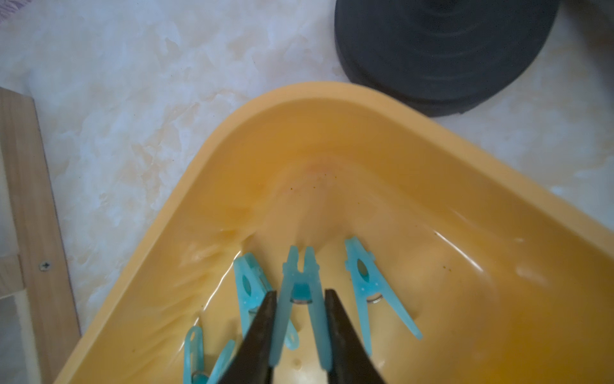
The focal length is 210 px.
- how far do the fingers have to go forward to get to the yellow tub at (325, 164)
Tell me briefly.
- About 5.6 centimeters, forward only.
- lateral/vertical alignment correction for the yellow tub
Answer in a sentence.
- The move is 1.4 centimeters to the right and 4.1 centimeters up.
